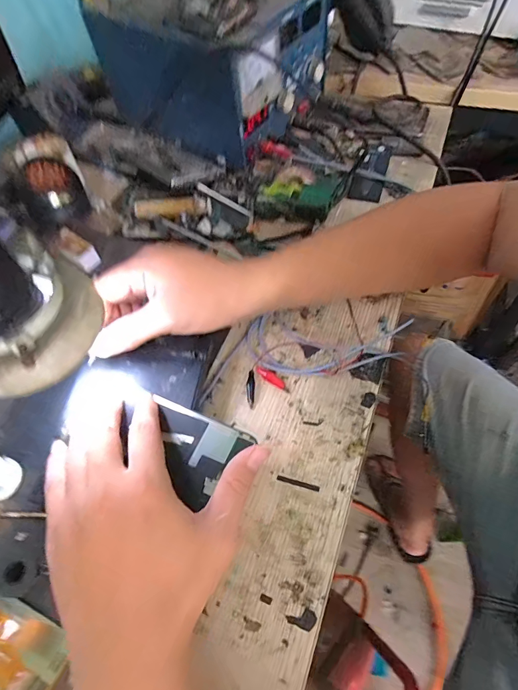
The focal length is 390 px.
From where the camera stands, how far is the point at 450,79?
62.4cm

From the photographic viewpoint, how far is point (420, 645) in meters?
0.81

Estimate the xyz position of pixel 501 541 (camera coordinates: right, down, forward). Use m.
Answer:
(0.315, 0.256, 0.474)

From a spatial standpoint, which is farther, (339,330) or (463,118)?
(463,118)

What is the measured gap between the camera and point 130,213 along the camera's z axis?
0.48m

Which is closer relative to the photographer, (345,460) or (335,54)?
(345,460)

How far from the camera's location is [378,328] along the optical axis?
385mm

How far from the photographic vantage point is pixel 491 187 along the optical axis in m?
0.34

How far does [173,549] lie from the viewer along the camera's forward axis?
0.22 meters

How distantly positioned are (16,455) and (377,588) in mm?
892

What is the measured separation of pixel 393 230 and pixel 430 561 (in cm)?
88.1

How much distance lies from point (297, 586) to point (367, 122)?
555 mm

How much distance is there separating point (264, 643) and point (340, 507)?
0.11 m

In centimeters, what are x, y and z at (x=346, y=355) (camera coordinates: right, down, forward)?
(8.3, 1.1, 36.5)

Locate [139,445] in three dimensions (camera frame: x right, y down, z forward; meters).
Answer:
(-0.080, 0.069, 0.259)

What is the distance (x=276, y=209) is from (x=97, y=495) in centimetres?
35.4

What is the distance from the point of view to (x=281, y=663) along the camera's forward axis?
0.25 m

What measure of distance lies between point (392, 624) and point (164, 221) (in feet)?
3.17

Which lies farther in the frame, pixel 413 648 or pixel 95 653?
pixel 413 648

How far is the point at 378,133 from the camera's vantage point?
21.01 inches

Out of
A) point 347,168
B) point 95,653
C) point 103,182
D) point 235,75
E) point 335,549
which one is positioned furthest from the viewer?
point 103,182

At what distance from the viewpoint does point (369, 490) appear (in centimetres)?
100.5

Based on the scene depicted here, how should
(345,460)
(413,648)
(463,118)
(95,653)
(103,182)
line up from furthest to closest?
(413,648) → (463,118) → (103,182) → (345,460) → (95,653)
